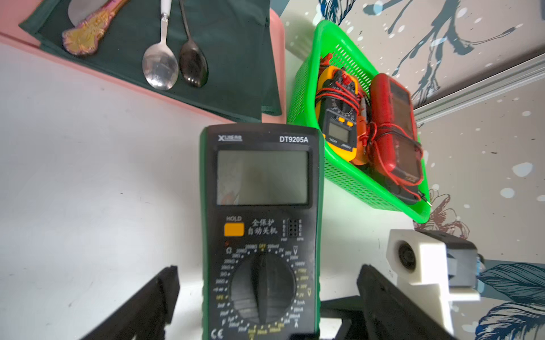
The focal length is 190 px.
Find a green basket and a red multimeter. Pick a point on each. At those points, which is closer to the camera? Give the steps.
Green basket: at (332, 40), depth ≈ 34.5 cm
Red multimeter: at (394, 155), depth ≈ 28.3 cm
Depths: 28.3 < 34.5
Closer to the camera: red multimeter
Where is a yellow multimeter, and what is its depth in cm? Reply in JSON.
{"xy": [337, 103], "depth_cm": 29.3}
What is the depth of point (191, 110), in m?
0.243
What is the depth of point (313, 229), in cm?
10.5
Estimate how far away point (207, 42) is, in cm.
27.6
